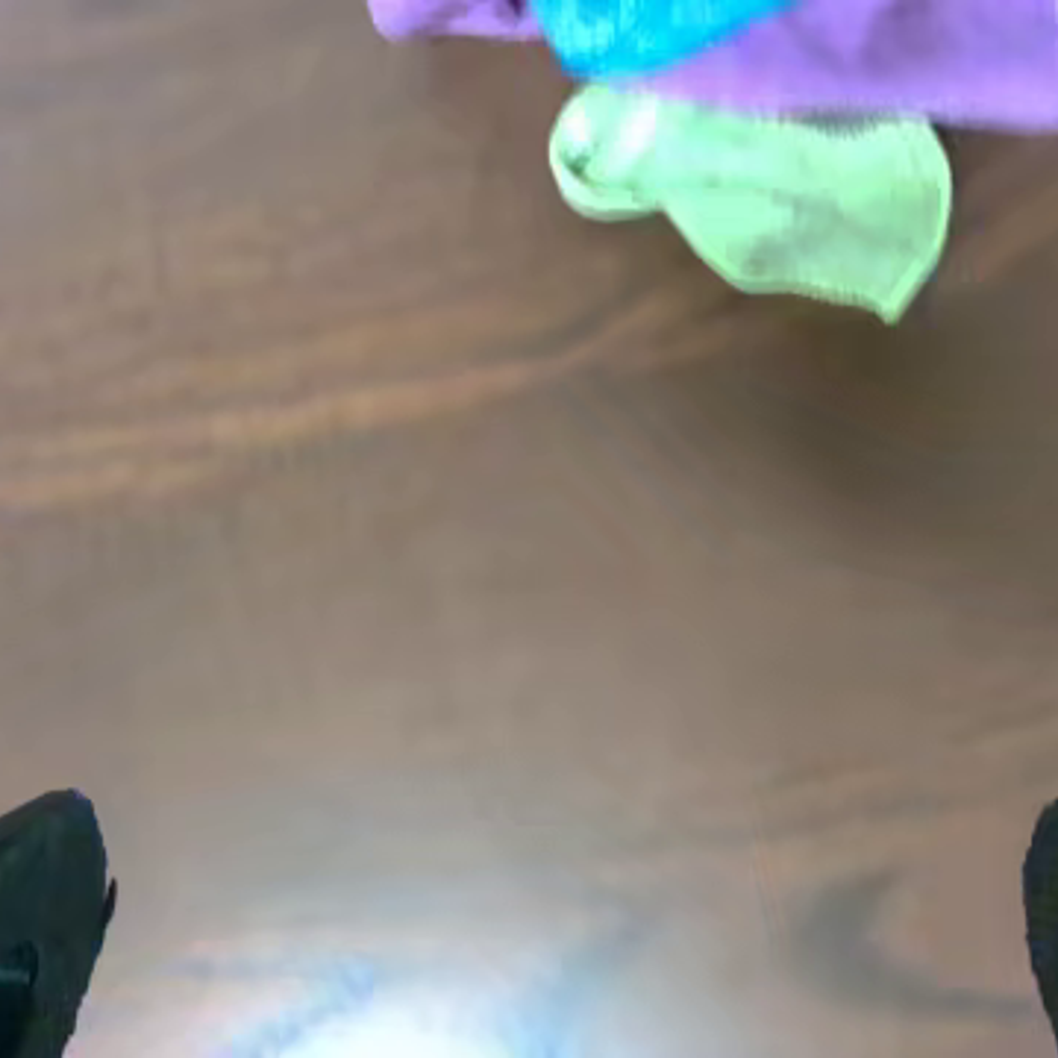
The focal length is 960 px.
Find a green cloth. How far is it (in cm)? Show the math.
Position in the image: (806, 204)
Edges: (558, 183), (944, 223)
Apparent size = √((944 - 558)² + (223 - 183)²) = 388 px
True size ≈ 13.1 cm
Distance = focal length · true size / apparent size = 960 · 13.1 / 388 = 32.4 cm
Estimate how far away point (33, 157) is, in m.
0.408
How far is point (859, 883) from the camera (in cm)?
28.5
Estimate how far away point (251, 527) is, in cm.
34.7
